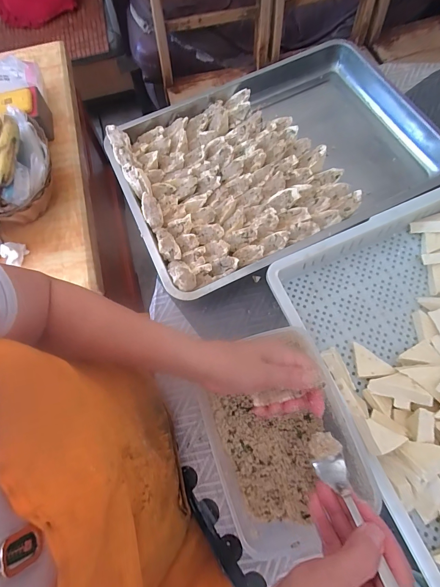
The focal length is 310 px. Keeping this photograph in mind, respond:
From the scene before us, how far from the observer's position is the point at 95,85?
1.298 metres

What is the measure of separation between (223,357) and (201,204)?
0.904 ft

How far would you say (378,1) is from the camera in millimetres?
1028

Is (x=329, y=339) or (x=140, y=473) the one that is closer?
(x=140, y=473)

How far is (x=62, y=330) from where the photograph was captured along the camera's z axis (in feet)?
1.068

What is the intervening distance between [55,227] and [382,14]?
1334mm

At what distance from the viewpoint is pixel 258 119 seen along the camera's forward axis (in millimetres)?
538

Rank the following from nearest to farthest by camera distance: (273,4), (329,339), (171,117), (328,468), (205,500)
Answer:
(328,468), (205,500), (329,339), (171,117), (273,4)

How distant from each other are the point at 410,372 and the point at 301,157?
35.6 cm

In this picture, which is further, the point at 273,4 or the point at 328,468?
the point at 273,4

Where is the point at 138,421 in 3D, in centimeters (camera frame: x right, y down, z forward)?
(-8.7, 13.5, 34.0)

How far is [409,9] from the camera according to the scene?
1.181 metres

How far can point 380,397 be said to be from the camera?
1.361ft

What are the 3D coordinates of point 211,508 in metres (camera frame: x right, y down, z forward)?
(-0.012, 0.261, 0.405)

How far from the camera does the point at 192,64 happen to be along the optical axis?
3.602 feet

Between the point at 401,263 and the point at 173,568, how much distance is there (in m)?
0.504

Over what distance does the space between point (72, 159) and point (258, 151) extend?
1.661 feet

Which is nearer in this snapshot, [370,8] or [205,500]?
[205,500]

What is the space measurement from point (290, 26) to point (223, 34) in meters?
0.301

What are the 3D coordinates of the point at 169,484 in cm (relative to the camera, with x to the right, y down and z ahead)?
(-5.6, 20.8, 35.8)

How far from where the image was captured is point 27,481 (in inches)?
7.32

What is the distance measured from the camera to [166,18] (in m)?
0.929

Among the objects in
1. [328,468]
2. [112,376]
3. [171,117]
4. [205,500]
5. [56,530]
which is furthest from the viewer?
[171,117]
